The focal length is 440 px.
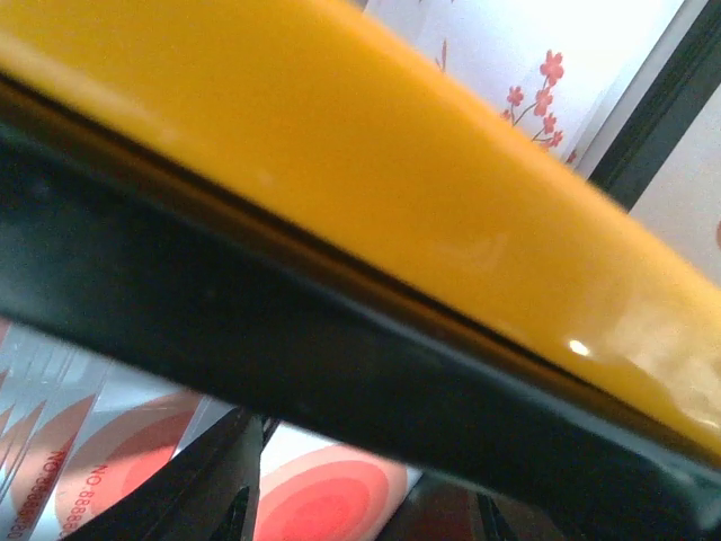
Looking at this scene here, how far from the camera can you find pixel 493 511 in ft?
0.261

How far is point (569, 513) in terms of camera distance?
0.054 m

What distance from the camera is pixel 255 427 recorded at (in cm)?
9.4

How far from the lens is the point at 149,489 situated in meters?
0.060

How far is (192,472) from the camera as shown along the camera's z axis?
0.065m

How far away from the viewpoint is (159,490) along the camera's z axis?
6.0cm

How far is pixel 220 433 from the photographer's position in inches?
3.09
